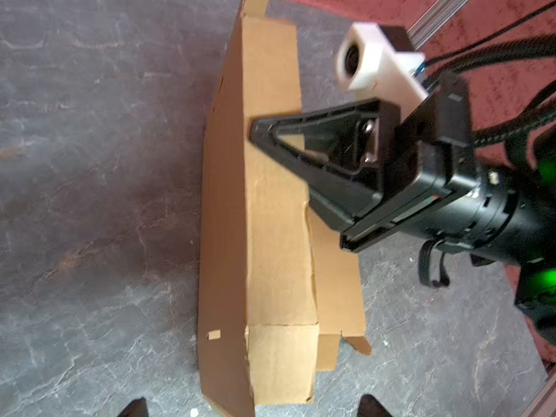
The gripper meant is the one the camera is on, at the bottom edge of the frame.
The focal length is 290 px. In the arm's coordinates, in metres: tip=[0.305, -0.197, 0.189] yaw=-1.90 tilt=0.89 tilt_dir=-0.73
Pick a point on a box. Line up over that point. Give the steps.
Box: at (279, 278)
Going straight down, the gripper lands at: (158, 379)
Gap right in the image ≈ 0.030 m
Gap up in the image ≈ 0.051 m
Image right, in the arm's axes = (cos(yaw), sin(yaw)) = (cos(-1.90), sin(-1.90)) = (-0.323, -0.946)
Image up, in the arm's axes = (-sin(yaw), cos(yaw)) = (0.946, -0.323)
Move = gap right · image right + gap up · image up = 0.030 · (-0.323, -0.946) + 0.051 · (0.946, -0.323) = (0.039, -0.045) m
New position = tip + move = (0.305, -0.197) + (0.039, -0.045) = (0.344, -0.242) m
Length of the move = √(0.039² + (-0.045)²) = 0.060 m
Already lined up (within 0.02 m)? 0.060 ≥ 0.02, so no
